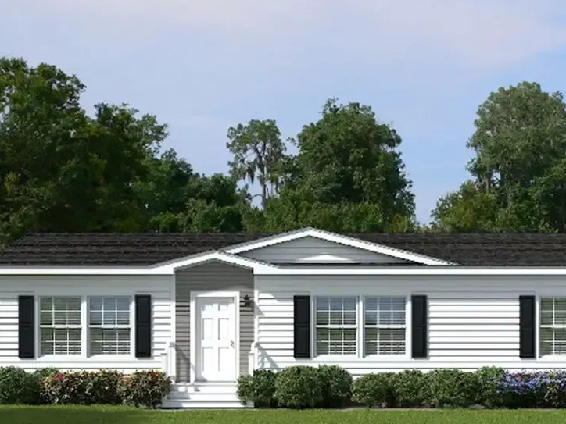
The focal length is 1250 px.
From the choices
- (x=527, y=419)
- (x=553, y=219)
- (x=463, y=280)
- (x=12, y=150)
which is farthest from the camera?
(x=553, y=219)

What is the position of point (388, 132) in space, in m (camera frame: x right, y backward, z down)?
(5.94, -69.95, -4.47)

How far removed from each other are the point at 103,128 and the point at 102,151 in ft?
2.94

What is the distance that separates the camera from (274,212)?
61.6 metres

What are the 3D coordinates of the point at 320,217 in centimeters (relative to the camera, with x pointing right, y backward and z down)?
(169, -5676, 25)

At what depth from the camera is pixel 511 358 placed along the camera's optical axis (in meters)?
26.7

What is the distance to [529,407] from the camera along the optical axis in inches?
1010

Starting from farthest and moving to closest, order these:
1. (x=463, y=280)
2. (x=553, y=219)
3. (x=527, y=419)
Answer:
(x=553, y=219)
(x=463, y=280)
(x=527, y=419)

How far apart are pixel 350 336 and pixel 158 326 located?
4.17 metres

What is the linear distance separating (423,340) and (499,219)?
116 feet

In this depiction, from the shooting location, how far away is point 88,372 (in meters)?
26.0

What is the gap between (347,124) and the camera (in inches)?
2718

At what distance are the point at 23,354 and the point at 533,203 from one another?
43894 millimetres

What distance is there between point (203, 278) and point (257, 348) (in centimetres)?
200

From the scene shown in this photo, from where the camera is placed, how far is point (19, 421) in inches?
869

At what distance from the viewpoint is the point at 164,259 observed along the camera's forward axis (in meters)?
27.6

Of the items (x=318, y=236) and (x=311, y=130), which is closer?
(x=318, y=236)

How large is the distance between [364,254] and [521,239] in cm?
426

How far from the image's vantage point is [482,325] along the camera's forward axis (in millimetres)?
26703

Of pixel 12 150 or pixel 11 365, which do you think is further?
pixel 12 150

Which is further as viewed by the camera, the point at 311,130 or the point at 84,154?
the point at 311,130

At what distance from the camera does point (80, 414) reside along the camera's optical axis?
23427 mm

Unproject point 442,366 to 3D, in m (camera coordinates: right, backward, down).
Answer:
(3.43, -26.69, 3.32)
